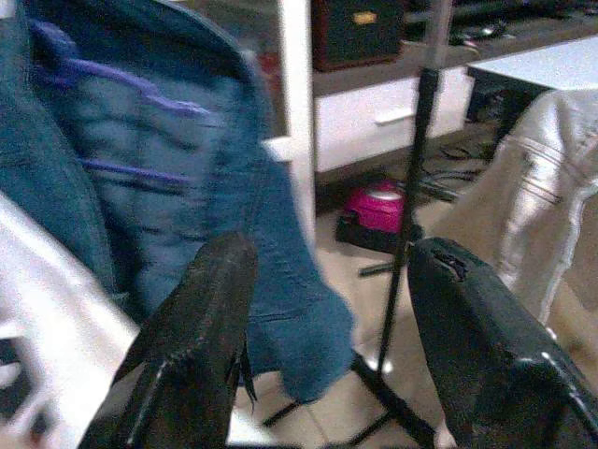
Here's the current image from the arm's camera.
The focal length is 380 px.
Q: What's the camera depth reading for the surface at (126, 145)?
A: 0.23 m.
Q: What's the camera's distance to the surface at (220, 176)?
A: 0.23 m.
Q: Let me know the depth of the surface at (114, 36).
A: 0.22 m.
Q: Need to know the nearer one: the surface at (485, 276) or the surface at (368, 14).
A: The surface at (485, 276).
